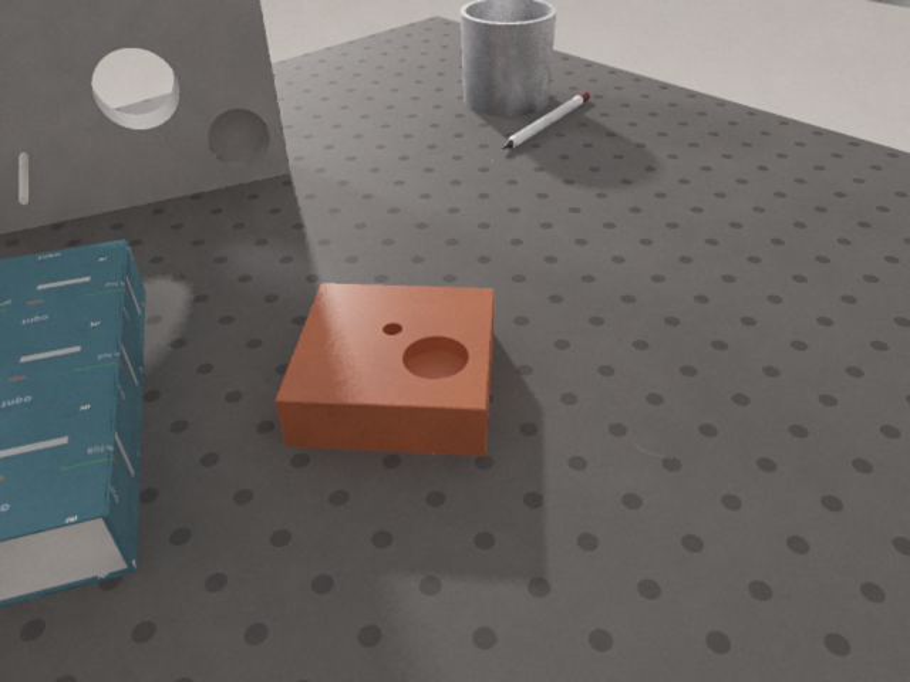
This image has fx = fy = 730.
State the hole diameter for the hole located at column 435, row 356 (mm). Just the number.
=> 28
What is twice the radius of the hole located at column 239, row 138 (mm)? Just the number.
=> 38
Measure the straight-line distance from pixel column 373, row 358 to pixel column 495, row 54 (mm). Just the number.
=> 322
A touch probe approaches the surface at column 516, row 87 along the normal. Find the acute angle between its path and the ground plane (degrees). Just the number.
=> 2
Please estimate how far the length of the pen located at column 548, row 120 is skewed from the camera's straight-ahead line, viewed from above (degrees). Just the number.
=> 38
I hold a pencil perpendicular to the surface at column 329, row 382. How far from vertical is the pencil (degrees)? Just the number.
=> 0
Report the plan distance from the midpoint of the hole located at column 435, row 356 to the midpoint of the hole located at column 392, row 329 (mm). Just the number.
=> 27
